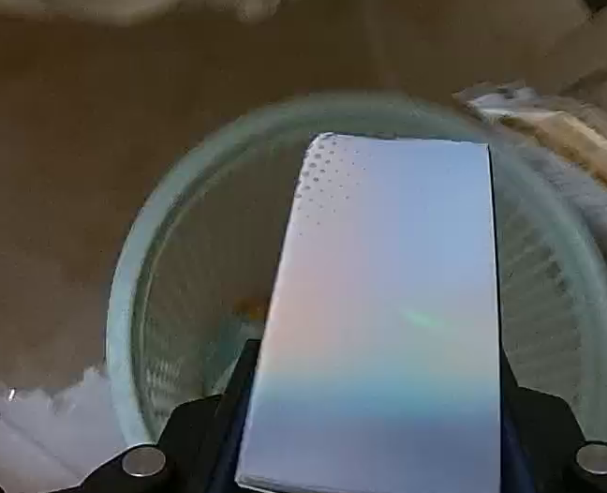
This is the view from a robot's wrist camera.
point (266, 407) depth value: 9 cm.
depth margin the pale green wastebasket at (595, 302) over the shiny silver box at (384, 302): 18 cm.
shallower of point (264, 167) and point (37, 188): Point (264, 167).
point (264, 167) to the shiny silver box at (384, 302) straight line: 21 cm.
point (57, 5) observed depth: 21 cm.
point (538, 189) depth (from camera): 29 cm.
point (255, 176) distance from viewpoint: 30 cm.
